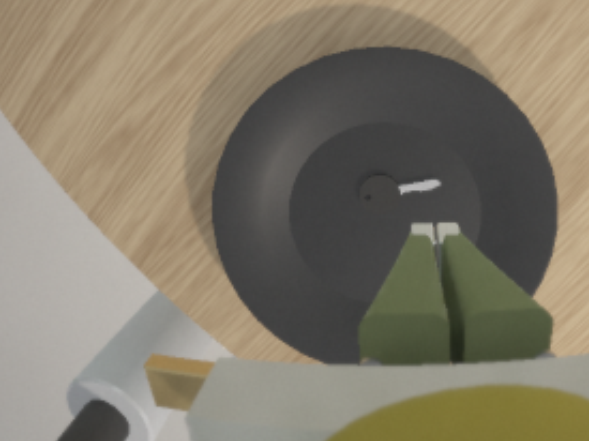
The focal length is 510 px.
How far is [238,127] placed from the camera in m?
0.32

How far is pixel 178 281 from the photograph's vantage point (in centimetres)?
39.3

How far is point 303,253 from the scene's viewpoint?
361mm

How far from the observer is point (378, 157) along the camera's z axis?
12.96 inches

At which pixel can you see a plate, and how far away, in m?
(322,165), 0.338 m

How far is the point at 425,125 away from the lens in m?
0.32

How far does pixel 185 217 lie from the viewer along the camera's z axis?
375 millimetres

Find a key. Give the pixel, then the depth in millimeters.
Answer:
(388, 191), 332 millimeters
